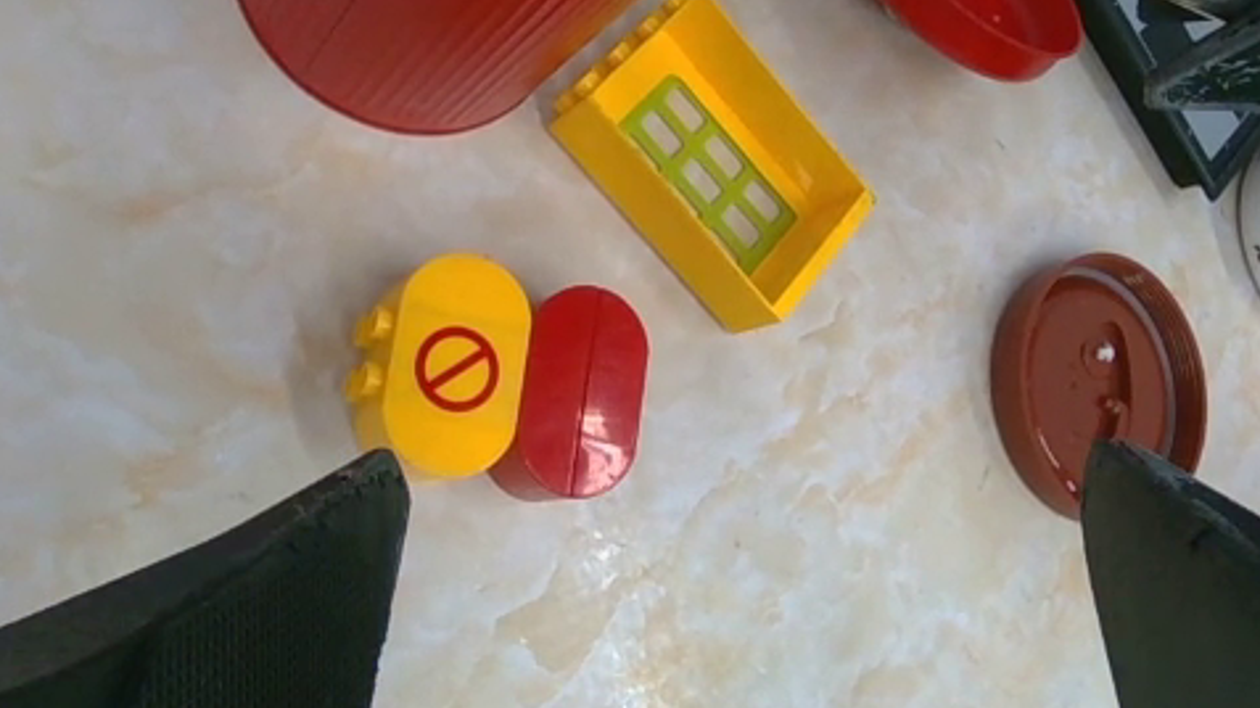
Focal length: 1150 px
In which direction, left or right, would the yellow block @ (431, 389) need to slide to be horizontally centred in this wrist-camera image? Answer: right
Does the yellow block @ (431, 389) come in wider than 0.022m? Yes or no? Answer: yes
